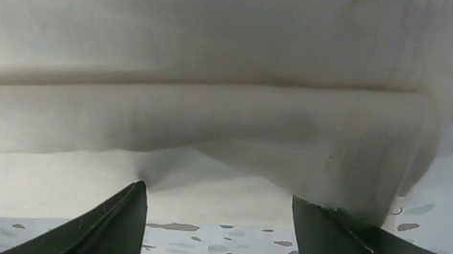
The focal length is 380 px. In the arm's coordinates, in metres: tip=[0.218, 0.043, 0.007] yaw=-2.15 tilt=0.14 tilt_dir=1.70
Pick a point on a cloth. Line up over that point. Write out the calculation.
Cloth: pixel (281, 54)
Spot straight below the gripper: (218, 190)
Error right in the image ≈ 0.016 m
Error up in the image ≈ 0.071 m
Image right, in the arm's axes = (cos(yaw), sin(yaw)) = (cos(-2.15), sin(-2.15)) = (-0.547, -0.837)
Image up, in the arm's axes = (-sin(yaw), cos(yaw)) = (0.837, -0.547)
Move = error right × image right + error up × image up = 0.016 × (-0.547, -0.837) + 0.071 × (0.837, -0.547) = (0.051, -0.052) m
Target = tip + move = (0.218, 0.043) + (0.051, -0.052) = (0.269, -0.009) m
Length of the move = √(0.051² + (-0.052)²) = 0.073 m
Already lined up (within 0.02 m)? 0.073 ≥ 0.02, so no
